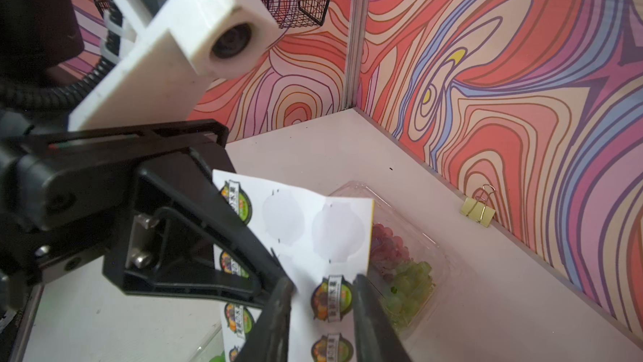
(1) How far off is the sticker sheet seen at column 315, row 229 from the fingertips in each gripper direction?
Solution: Left: 0.2 in, up: 0.6 in, forward: 0.5 in
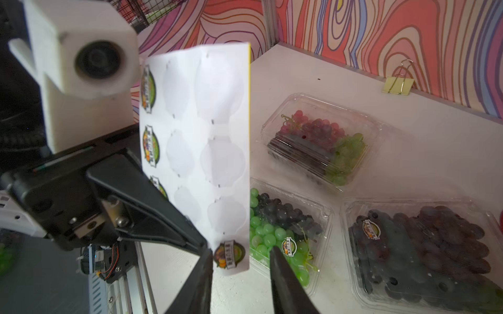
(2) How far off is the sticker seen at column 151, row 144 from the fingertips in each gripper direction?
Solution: Left: 2.2 in, up: 1.8 in, forward: 1.3 in
